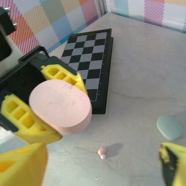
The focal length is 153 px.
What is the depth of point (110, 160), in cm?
34.6
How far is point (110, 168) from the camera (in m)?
0.34
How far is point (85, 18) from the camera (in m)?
0.77
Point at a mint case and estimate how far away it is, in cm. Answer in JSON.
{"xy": [169, 127], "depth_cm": 33.5}
